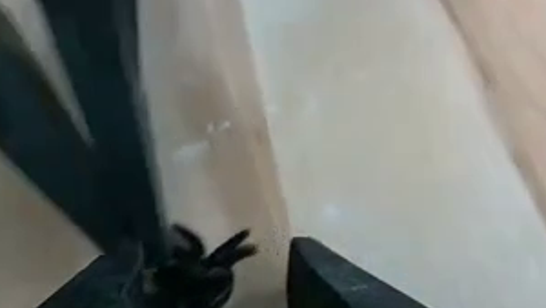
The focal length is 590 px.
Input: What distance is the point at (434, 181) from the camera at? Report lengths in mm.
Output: 120 mm.
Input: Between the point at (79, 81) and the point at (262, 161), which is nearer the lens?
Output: The point at (79, 81).
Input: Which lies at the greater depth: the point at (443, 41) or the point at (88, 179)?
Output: The point at (443, 41).
